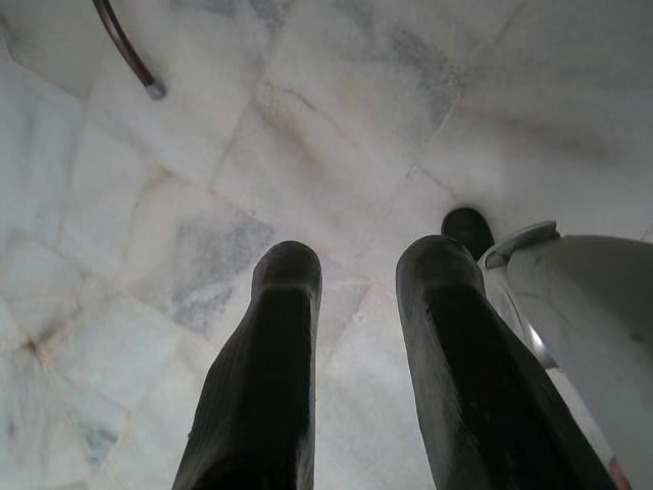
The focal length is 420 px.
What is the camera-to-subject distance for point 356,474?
692 millimetres

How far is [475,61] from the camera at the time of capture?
1.823 feet

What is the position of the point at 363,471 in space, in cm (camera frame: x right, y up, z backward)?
(5.7, -37.7, -68.7)

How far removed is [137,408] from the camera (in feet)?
2.564

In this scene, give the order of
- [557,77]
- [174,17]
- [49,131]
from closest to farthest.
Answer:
[557,77] → [174,17] → [49,131]

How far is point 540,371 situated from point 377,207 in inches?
21.68

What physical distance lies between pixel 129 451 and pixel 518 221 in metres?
0.818

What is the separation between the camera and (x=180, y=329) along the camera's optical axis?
2.382 feet

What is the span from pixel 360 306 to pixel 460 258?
55.1 centimetres

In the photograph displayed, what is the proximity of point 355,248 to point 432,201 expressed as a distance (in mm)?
131

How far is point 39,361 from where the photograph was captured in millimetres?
822

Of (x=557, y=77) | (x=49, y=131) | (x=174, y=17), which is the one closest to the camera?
(x=557, y=77)

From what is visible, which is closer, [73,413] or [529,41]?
[529,41]

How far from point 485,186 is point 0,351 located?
97.1cm

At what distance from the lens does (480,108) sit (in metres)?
0.562

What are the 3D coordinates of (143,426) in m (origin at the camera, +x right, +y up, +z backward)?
(-0.354, -0.346, -0.786)

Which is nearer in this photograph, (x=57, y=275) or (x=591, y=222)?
(x=591, y=222)

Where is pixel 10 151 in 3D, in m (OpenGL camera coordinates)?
(-0.596, 0.173, -0.772)

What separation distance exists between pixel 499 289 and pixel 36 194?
827 millimetres

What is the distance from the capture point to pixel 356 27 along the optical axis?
583 millimetres

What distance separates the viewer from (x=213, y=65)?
63.6 centimetres

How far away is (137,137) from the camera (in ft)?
2.251

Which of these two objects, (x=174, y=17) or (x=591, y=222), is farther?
(x=174, y=17)
